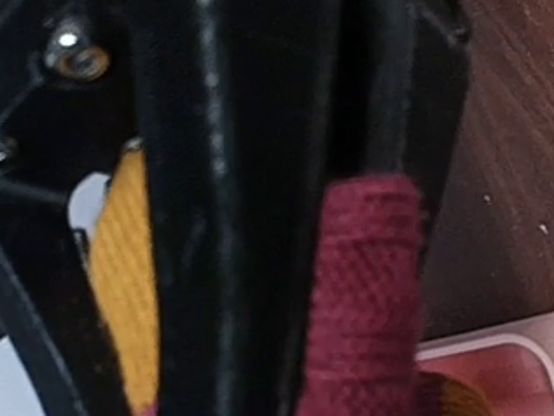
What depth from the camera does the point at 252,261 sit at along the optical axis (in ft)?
0.166

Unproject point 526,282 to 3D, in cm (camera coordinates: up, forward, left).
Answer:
(-4.7, 38.6, -17.5)

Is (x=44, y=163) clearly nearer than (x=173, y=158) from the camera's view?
No

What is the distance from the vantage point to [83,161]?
76 millimetres

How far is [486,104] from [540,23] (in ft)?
0.227

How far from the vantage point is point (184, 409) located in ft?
0.172

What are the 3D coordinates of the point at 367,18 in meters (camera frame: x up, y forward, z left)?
(0.022, 0.066, -0.011)

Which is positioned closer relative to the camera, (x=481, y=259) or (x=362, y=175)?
(x=362, y=175)

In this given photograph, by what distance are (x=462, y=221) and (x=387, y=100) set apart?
0.381 m

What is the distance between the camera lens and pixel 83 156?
0.076m

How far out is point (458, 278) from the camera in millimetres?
432

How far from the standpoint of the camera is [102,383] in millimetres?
65

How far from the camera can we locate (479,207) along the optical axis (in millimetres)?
407

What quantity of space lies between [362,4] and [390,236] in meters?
0.029

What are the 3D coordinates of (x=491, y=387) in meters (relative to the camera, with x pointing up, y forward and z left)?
(-0.129, 0.406, -0.163)

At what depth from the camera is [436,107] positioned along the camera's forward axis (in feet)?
0.222

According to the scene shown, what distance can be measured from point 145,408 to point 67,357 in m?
0.012

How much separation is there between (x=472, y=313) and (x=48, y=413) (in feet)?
1.336

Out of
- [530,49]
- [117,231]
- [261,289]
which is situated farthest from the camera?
[530,49]

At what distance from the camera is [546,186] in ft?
1.187

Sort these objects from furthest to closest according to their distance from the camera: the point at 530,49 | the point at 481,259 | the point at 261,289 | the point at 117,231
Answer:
the point at 481,259
the point at 530,49
the point at 117,231
the point at 261,289

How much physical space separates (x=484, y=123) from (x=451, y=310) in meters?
0.147

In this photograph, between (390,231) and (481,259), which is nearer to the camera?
(390,231)
